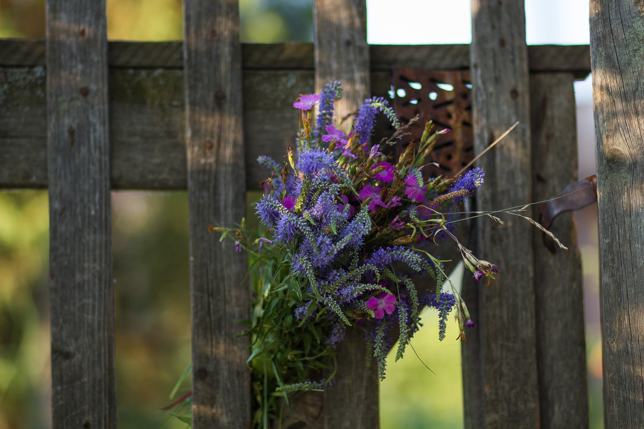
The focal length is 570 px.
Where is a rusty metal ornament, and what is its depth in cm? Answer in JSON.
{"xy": [440, 110], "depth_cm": 81.5}
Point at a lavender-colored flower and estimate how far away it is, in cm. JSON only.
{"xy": [328, 104], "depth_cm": 71.7}
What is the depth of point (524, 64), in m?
0.822
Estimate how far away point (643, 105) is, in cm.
64.3
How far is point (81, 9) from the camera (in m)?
0.791
